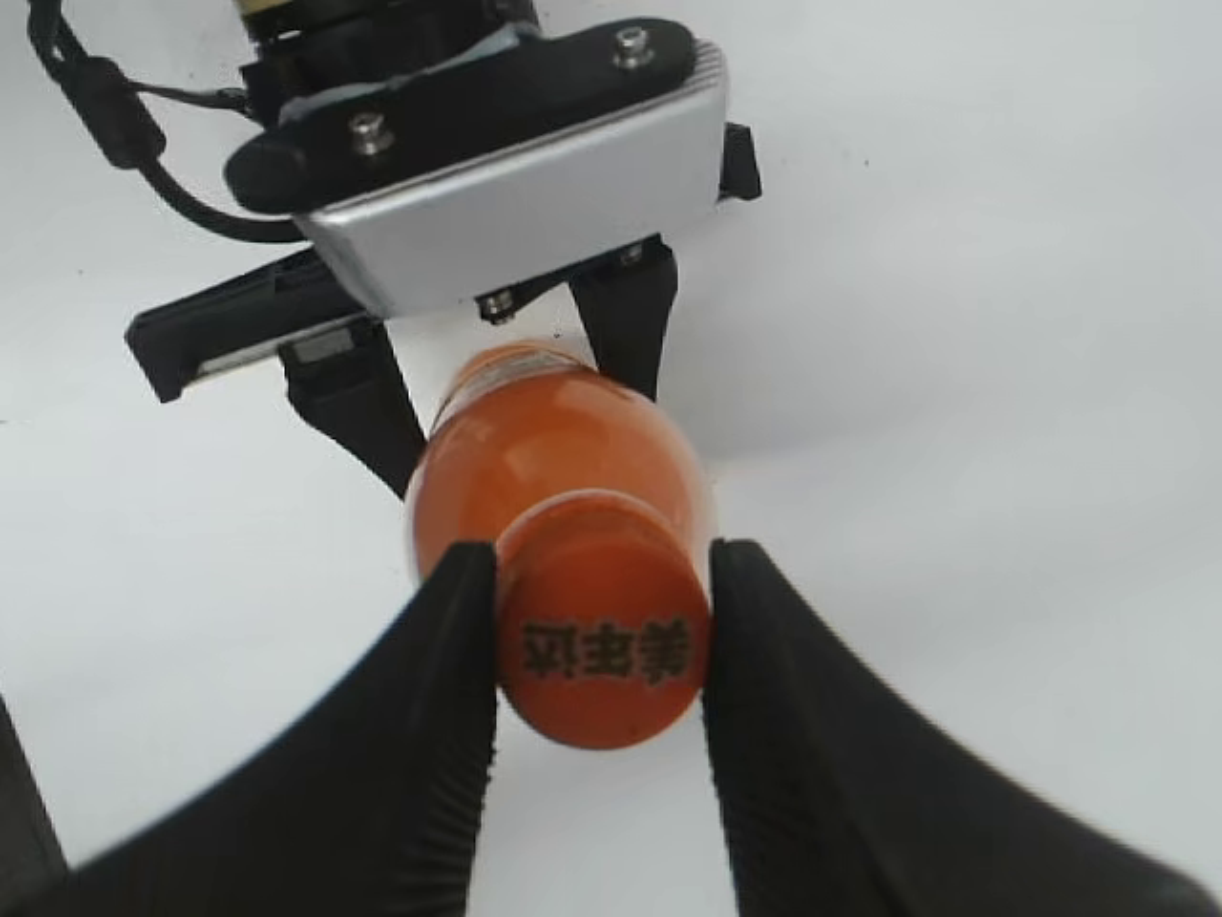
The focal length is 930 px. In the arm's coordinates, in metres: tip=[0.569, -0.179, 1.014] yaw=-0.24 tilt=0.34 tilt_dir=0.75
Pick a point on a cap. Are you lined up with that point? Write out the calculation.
Cap: at (600, 646)
Going straight down, the gripper lands at: (606, 619)
Offset right in the image ≈ 0.000 m
Offset up in the image ≈ -0.003 m
Image right, in the arm's axes = (cos(yaw), sin(yaw)) = (cos(-0.24), sin(-0.24)) = (0.971, -0.238)
Image up, in the arm's axes = (-sin(yaw), cos(yaw)) = (0.238, 0.971)
Move = offset right × image right + offset up × image up = 0.000 × (0.971, -0.238) + (-0.003) × (0.238, 0.971) = (-0.001, -0.003) m
New position = tip + move = (0.569, -0.179) + (-0.001, -0.003) = (0.568, -0.182) m
Length of the move = √((-0.001)² + (-0.003)²) = 0.003 m
Lined up (within 0.02 m)? 0.003 < 0.02, so yes
